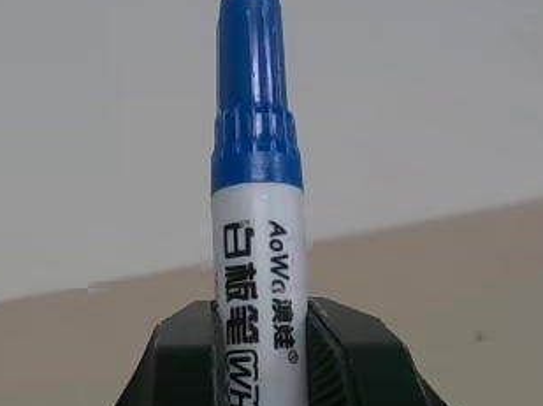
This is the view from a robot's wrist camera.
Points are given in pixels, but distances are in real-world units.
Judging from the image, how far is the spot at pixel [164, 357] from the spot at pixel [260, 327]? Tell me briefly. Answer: They're about 1.9 cm apart.
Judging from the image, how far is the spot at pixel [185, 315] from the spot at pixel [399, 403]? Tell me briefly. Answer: They're about 3.2 cm apart.
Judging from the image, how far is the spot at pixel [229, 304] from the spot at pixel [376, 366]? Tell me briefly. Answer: They're about 2.6 cm apart.
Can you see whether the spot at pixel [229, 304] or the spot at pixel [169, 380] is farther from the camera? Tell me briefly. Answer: The spot at pixel [229, 304] lies farther out.
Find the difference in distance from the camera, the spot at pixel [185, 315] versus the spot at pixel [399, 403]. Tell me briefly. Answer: Roughly 2.0 cm farther from the camera.
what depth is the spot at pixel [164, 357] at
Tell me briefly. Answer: Maybe 7.4 cm.
